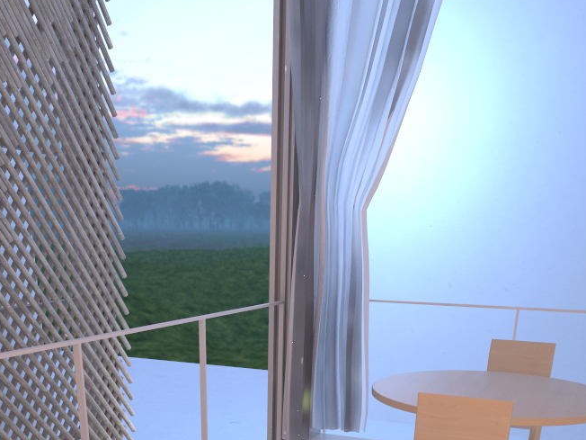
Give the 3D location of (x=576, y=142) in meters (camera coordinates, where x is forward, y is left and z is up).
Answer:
(8.33, -2.75, 0.65)

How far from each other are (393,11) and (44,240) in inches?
93.3

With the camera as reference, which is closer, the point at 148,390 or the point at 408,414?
the point at 408,414

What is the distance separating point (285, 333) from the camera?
8.92 ft

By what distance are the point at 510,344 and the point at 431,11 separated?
0.96 m

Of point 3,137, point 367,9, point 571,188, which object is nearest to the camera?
point 367,9

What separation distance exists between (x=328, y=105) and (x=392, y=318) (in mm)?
6488

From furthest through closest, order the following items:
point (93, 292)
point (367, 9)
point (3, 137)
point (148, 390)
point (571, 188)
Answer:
1. point (148, 390)
2. point (571, 188)
3. point (93, 292)
4. point (3, 137)
5. point (367, 9)

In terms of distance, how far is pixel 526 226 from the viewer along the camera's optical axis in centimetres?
846

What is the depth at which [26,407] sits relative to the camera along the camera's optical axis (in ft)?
12.9

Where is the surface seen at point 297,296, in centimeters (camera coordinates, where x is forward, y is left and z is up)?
(256, -2, -23)

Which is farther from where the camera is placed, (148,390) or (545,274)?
(148,390)

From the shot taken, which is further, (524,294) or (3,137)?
(524,294)

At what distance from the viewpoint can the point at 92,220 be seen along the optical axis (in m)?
4.78

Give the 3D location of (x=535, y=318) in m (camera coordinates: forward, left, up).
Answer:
(8.36, -2.59, -0.98)

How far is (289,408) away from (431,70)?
6.79 m

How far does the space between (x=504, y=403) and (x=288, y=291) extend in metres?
1.30

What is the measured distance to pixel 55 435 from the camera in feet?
13.6

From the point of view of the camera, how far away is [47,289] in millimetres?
4251

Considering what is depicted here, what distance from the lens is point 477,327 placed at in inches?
338

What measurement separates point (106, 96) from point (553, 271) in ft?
17.0

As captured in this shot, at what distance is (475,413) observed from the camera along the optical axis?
4.95 feet

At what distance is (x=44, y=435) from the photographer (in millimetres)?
4157
